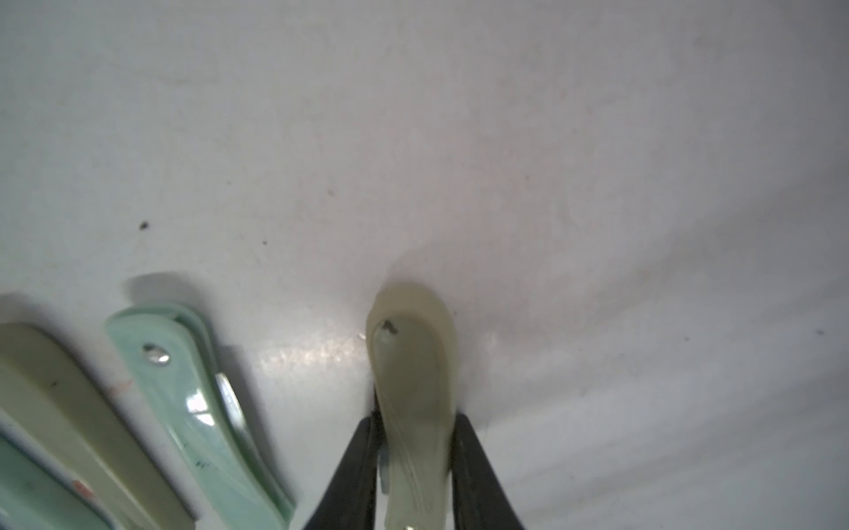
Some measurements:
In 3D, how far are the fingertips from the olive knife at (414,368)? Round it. Approximately 0.03 m.
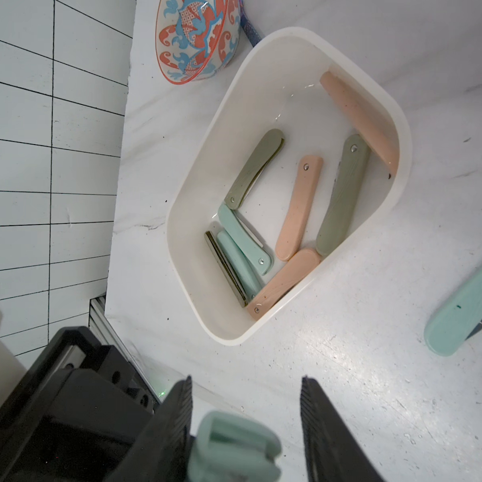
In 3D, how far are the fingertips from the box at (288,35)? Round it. Approximately 0.22 m.
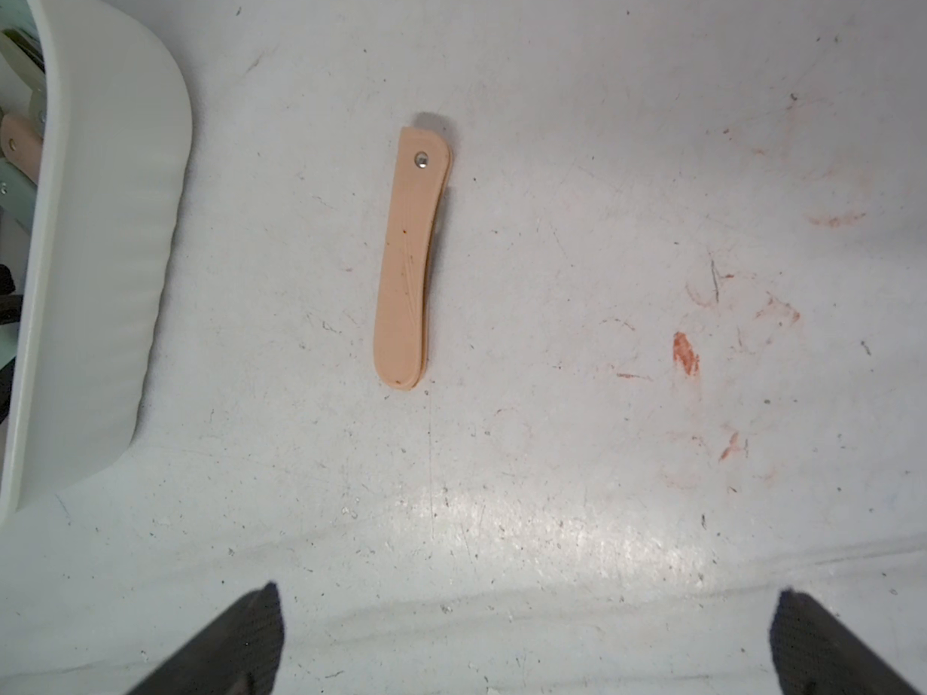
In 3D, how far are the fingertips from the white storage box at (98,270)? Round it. Approximately 0.23 m.
